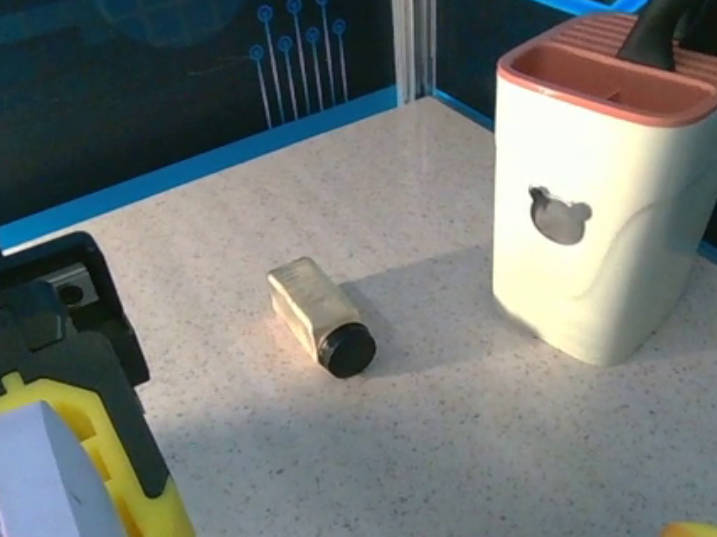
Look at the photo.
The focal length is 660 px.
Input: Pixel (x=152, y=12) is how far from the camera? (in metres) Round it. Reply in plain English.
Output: That's 0.69 m.
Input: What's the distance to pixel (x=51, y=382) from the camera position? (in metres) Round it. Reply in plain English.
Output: The depth is 0.13 m.
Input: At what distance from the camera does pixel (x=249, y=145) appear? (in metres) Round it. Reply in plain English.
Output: That's 0.80 m.
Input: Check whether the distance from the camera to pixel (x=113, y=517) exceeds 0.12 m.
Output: no
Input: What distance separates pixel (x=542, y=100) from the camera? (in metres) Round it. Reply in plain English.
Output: 0.40 m from the camera.
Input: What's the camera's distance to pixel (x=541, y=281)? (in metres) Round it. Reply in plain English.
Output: The camera is 0.48 m from pixel (x=541, y=281).
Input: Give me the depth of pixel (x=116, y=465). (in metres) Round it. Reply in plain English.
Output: 0.12 m, roughly.
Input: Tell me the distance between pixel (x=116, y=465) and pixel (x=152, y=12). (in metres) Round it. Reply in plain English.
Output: approx 0.67 m
